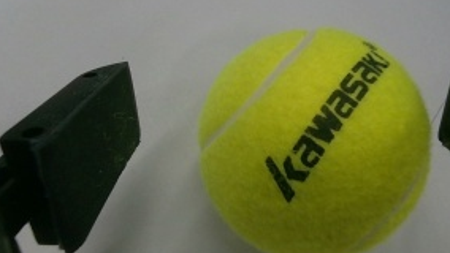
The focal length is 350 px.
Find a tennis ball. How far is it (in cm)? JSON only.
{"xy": [312, 136], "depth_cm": 6.9}
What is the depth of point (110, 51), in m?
0.135
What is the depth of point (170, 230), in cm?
11.4
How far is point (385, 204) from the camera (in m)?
0.073
